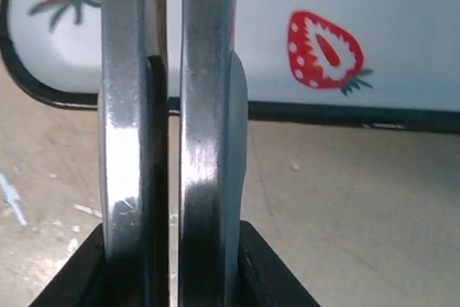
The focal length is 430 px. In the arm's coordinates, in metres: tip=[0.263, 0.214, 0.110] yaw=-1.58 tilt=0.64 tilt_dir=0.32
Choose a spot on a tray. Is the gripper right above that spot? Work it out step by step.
Tray: pixel (379, 18)
Spot straight below the gripper: (174, 244)
Gap right in the image ≈ 0.066 m
Gap up in the image ≈ 0.077 m
Image right, in the arm's axes = (cos(yaw), sin(yaw)) = (cos(-1.58), sin(-1.58)) = (-0.009, -1.000)
Image up, in the arm's axes = (-sin(yaw), cos(yaw)) = (1.000, -0.009)
Move = gap right × image right + gap up × image up = 0.066 × (-0.009, -1.000) + 0.077 × (1.000, -0.009) = (0.076, -0.067) m
Goal = tip + move = (0.263, 0.214) + (0.076, -0.067) = (0.339, 0.147) m
Length of the move = √(0.076² + (-0.067)²) = 0.101 m
Lined up (within 0.02 m)? 0.101 ≥ 0.02, so no
